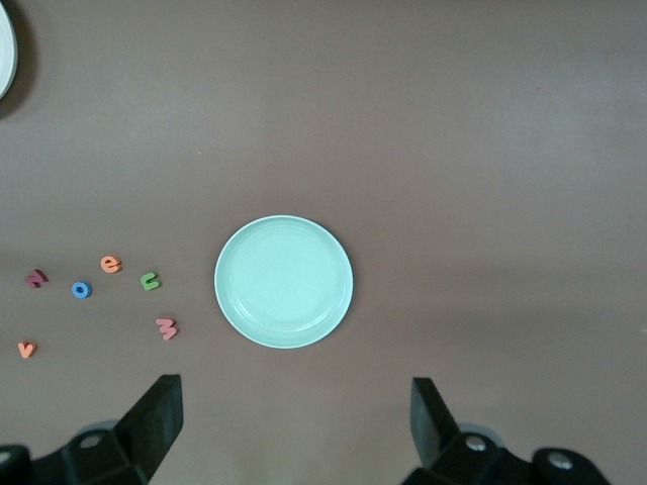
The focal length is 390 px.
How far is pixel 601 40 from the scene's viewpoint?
518mm

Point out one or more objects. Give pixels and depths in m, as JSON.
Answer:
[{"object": "mint-green plate", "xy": [283, 283], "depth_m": 0.583}]

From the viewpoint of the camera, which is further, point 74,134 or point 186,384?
point 186,384

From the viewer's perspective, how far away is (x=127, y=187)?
22.28 inches

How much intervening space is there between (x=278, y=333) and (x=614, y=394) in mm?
532

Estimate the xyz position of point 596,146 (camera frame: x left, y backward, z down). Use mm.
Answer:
(-379, -541, -137)

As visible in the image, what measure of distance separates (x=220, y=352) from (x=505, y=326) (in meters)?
0.440

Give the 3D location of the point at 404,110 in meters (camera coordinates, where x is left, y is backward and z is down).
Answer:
(-0.109, -0.538, -0.184)

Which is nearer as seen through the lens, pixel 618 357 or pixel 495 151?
pixel 495 151

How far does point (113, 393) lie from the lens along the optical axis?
627 mm

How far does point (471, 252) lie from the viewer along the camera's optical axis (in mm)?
572

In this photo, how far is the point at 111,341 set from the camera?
610 mm

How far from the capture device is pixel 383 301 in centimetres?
58.8

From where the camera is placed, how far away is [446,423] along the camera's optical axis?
0.376 feet

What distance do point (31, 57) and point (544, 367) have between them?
872 mm

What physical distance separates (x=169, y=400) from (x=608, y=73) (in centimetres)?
65.0

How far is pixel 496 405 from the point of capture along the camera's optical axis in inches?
24.17
